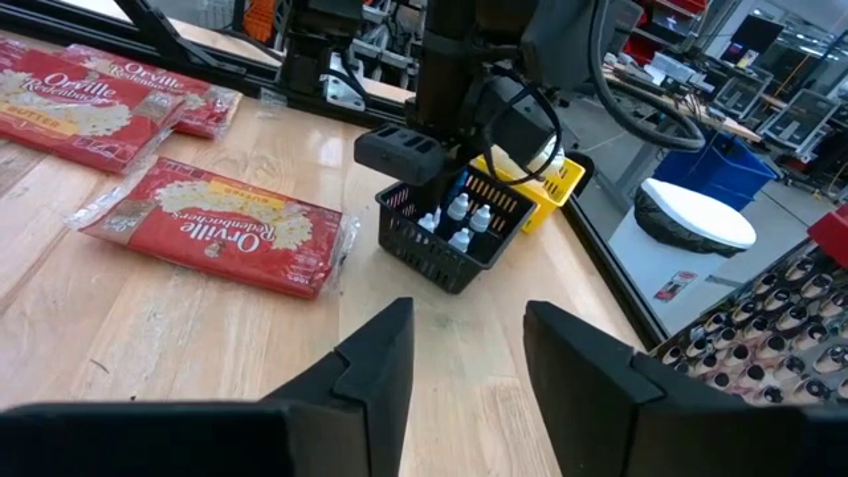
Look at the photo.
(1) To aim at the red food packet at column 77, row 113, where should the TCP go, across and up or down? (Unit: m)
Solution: left: 0.304 m, up: 0.032 m
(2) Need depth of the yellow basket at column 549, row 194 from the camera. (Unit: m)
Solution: ~0.504 m
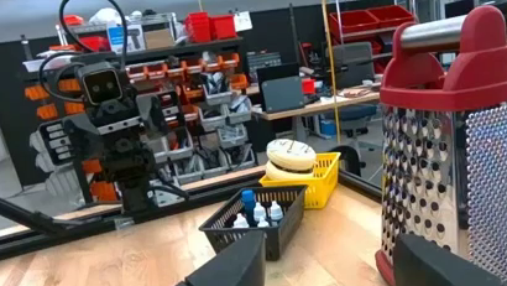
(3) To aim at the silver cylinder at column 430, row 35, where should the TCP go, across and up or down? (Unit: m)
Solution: right: 0.107 m, up: 0.051 m
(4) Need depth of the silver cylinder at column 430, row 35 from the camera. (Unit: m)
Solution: ~0.332 m
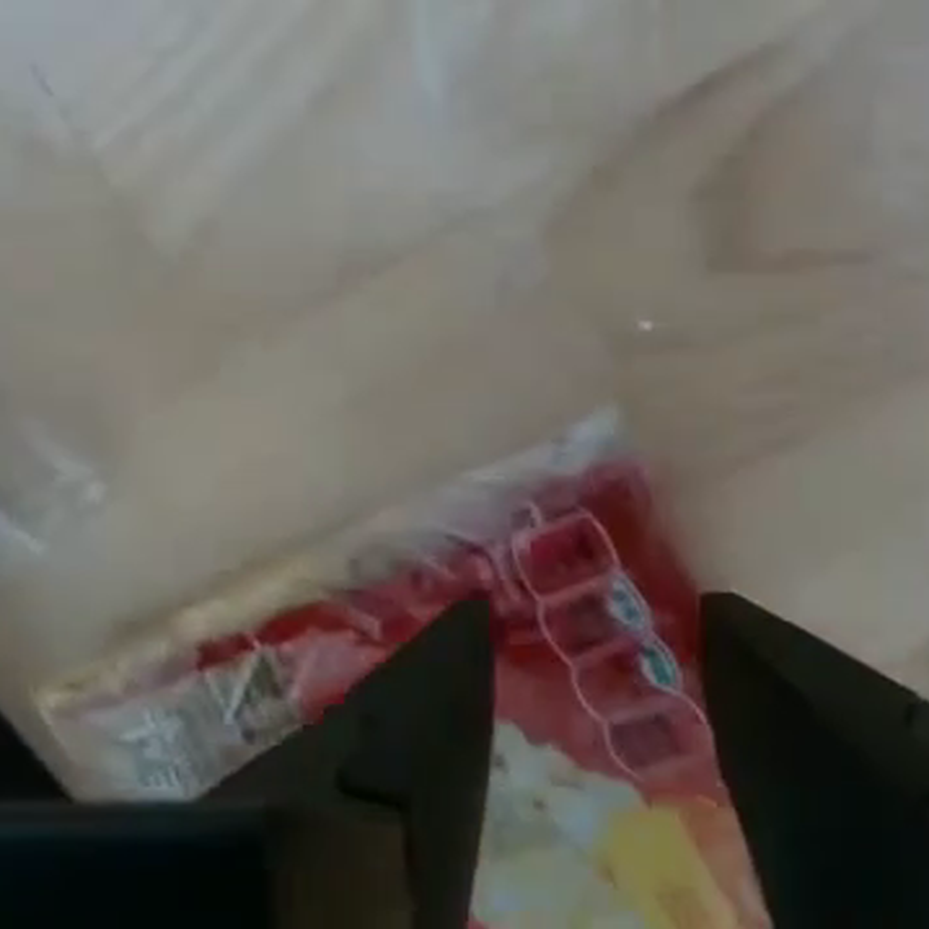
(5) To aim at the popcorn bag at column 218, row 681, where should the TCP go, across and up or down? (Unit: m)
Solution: left: 0.065 m, down: 0.032 m
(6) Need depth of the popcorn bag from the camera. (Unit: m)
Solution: ~0.152 m
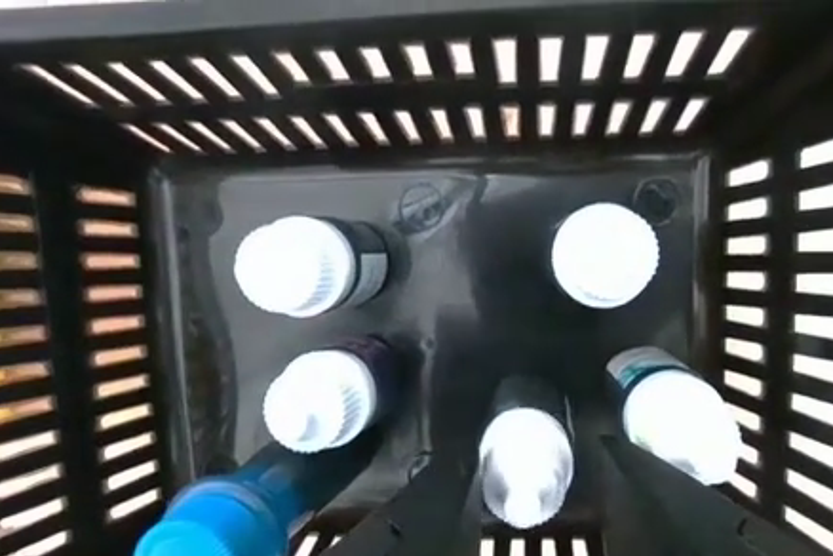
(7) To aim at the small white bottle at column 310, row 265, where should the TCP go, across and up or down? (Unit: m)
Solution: left: 0.040 m, up: 0.032 m
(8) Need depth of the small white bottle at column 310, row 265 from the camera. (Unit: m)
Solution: ~0.110 m
